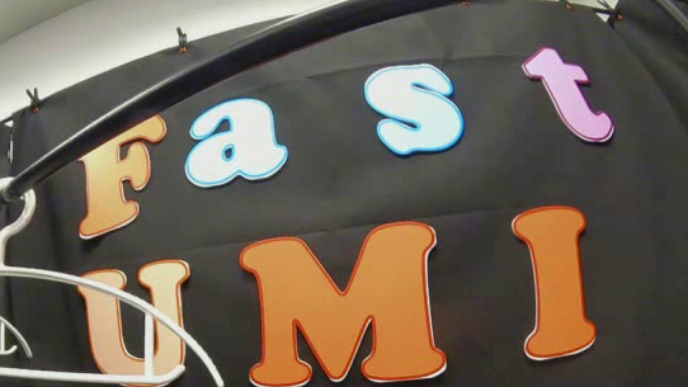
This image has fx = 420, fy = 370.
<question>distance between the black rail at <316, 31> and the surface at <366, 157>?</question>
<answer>0.65 metres</answer>
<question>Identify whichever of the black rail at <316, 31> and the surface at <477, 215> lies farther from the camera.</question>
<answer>the surface at <477, 215></answer>
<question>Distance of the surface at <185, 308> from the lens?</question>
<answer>0.78 metres</answer>
